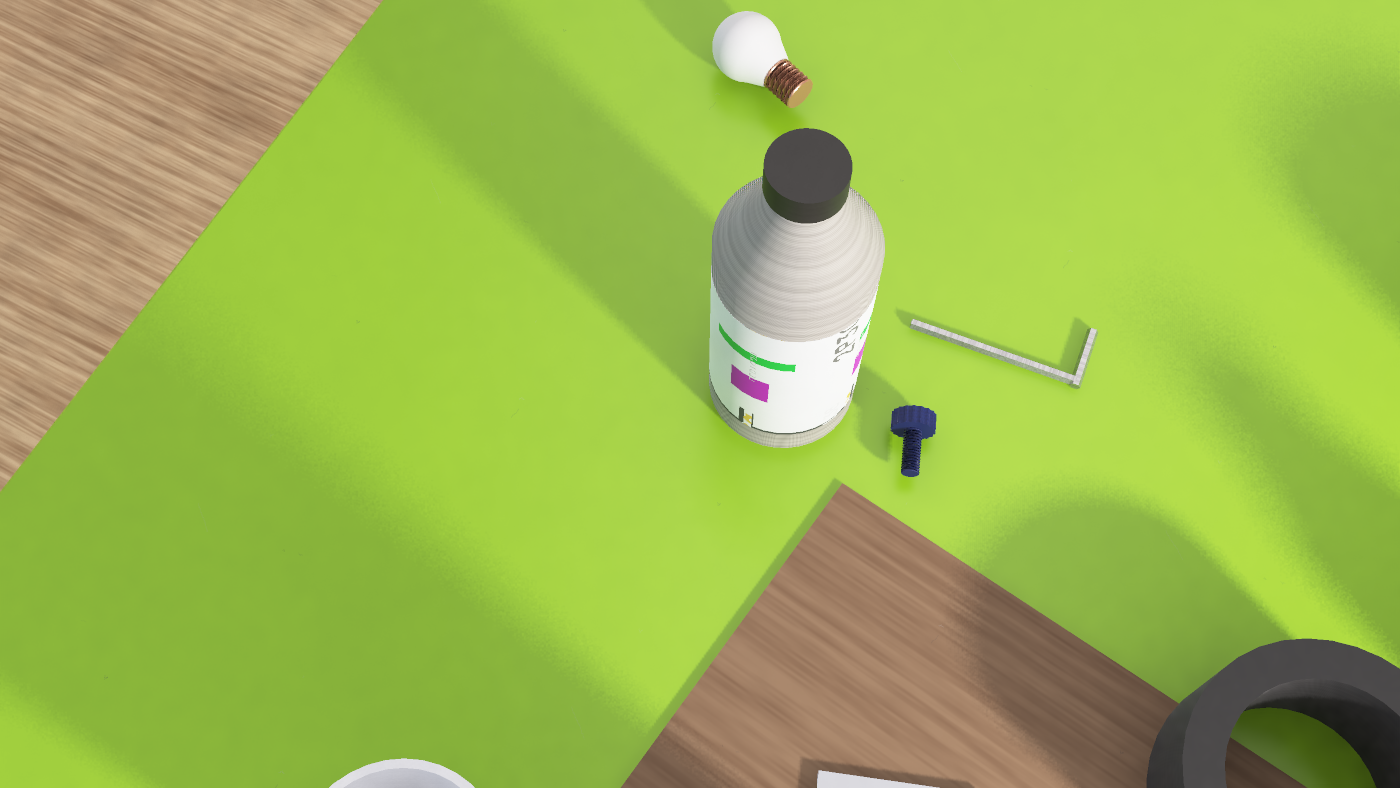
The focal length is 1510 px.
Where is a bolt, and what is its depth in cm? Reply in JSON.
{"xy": [912, 432], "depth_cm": 64.1}
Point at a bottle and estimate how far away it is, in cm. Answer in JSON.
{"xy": [792, 293], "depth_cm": 53.5}
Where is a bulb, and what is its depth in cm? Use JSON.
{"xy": [758, 57], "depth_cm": 70.4}
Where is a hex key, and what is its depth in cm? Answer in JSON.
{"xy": [1016, 359], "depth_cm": 66.4}
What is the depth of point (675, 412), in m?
0.66
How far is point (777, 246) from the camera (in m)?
0.53
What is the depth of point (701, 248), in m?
0.69
